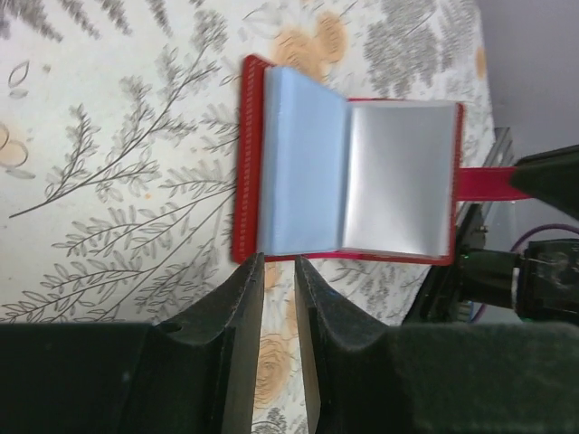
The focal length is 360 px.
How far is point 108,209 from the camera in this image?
0.435 feet

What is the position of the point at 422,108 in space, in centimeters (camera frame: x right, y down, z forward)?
(8.2, -6.6, 20.7)

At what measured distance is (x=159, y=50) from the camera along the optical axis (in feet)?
0.471

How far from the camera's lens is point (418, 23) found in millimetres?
317

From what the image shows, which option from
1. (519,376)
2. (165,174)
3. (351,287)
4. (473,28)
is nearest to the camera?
(519,376)

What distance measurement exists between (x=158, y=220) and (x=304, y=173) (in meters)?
0.081

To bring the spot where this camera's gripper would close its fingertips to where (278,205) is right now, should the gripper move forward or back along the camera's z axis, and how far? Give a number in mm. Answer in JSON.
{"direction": "forward", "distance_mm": 27}

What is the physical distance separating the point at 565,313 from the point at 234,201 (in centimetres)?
32.8

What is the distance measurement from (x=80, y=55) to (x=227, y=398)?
124mm

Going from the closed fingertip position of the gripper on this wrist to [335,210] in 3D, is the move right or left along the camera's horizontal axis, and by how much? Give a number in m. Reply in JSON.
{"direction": "right", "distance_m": 0.034}

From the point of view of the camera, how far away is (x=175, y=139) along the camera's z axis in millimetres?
151

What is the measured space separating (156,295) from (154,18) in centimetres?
11.3

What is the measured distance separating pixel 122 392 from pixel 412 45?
0.351 metres

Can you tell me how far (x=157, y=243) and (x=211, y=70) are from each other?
82 millimetres

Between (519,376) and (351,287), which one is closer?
(519,376)

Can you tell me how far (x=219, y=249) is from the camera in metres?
0.171

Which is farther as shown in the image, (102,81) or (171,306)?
(171,306)

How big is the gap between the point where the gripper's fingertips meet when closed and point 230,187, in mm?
48

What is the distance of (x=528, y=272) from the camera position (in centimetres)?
35.1

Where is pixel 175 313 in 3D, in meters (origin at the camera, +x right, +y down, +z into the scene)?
(-0.047, 0.041, 0.156)

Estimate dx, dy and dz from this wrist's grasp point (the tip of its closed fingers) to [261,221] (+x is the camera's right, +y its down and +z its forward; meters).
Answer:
(-0.009, -0.018, 0.028)

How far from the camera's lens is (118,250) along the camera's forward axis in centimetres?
13.6

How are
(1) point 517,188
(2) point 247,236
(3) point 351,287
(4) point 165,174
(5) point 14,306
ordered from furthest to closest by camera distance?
(3) point 351,287 → (1) point 517,188 → (2) point 247,236 → (4) point 165,174 → (5) point 14,306

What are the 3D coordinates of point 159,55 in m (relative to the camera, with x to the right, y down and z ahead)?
(-0.050, -0.067, 0.144)

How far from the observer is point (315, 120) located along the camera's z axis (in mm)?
196

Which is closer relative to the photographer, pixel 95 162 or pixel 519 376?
pixel 519 376

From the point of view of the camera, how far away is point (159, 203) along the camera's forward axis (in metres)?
0.147
